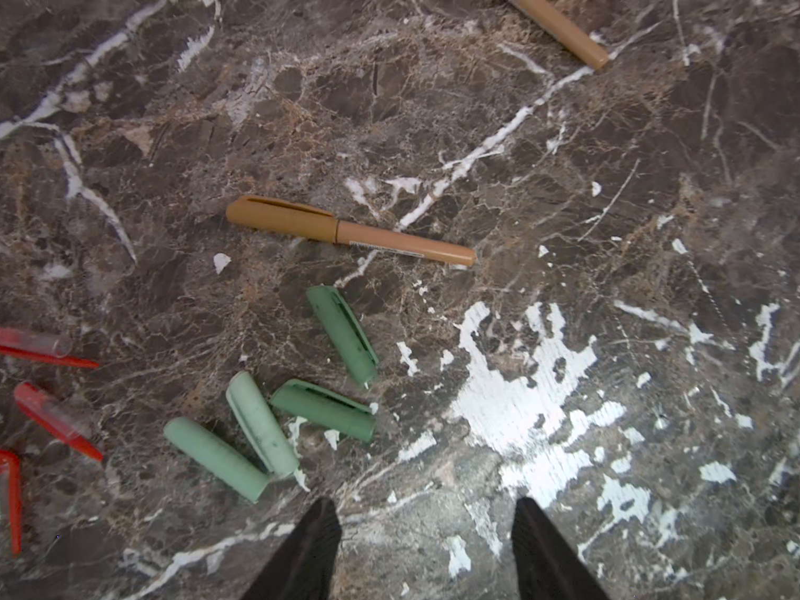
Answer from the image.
Lining up the fingers on the tan-brown plastic cap at (265, 213) means moving them 8 cm to the left and 5 cm up.
The lateral shift required before the jaws line up with the green pen cap at (199, 443) is 11 cm to the left.
The green pen cap at (199, 443) lies ahead of the gripper tips, along the gripper axis, by 8 cm.
